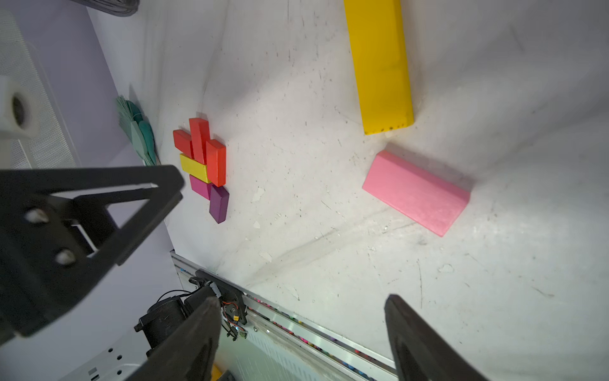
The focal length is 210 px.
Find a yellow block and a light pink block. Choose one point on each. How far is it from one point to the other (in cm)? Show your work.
Yellow block: at (373, 17), depth ≈ 12.9 cm
Light pink block: at (426, 197), depth ≈ 13.9 cm
Difference across the image ≈ 10.9 cm
Depth difference = 13.9 - 12.9 = 1.0 cm
Straight-line distance = √(difference across the image² + depth difference²) = √(10.9² + 1.0²) = 10.9 cm
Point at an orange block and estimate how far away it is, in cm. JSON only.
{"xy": [216, 150], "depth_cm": 29.3}
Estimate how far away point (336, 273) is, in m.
0.23
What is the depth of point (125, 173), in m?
0.12
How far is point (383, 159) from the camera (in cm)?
14.9
